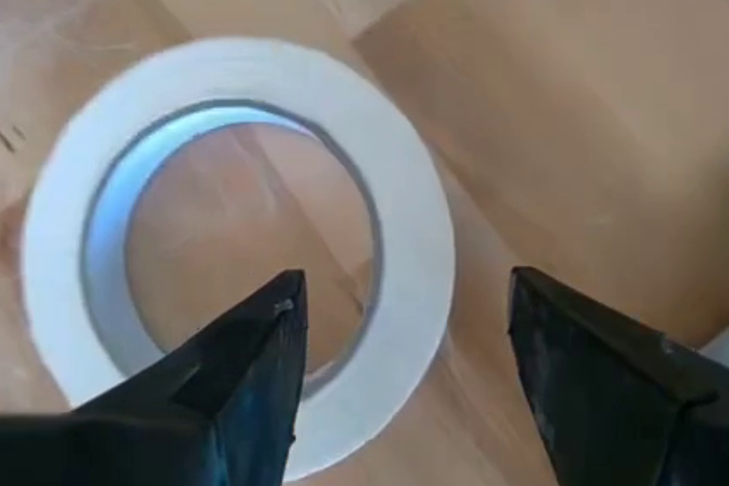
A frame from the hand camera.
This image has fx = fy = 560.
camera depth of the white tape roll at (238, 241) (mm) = 165
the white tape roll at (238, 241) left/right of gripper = left
